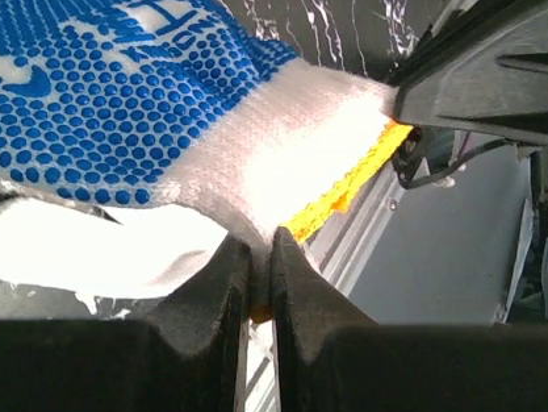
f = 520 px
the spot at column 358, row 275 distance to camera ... 41.6 centimetres
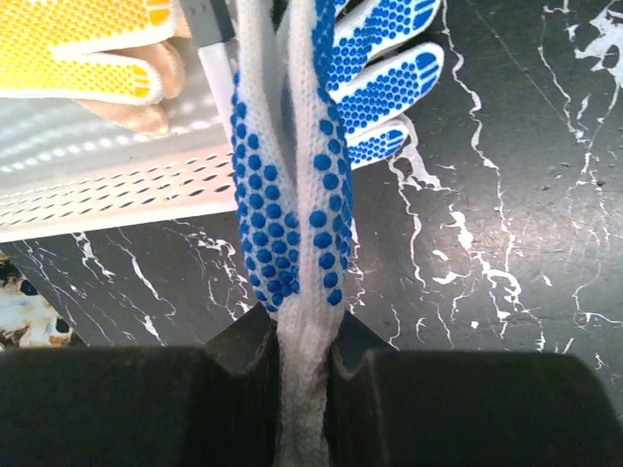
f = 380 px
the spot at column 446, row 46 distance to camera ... 18.8 centimetres
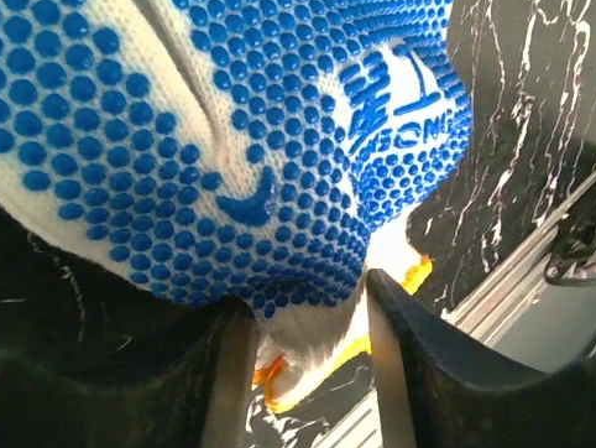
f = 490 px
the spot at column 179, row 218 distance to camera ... 9.5 centimetres
